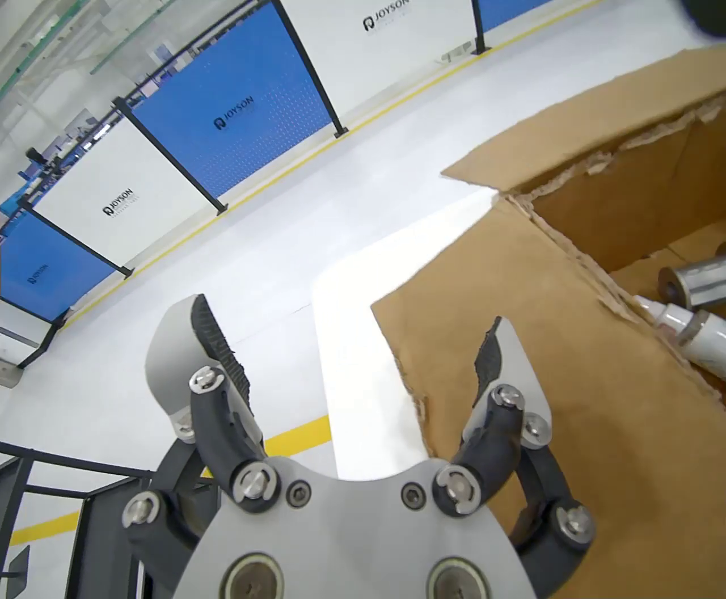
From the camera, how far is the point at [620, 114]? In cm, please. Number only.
17

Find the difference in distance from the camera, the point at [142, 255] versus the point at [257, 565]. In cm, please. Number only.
290

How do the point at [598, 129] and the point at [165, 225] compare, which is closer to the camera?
point at [598, 129]

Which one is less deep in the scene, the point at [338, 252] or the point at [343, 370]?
point at [343, 370]

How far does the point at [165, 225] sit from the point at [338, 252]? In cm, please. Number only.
233

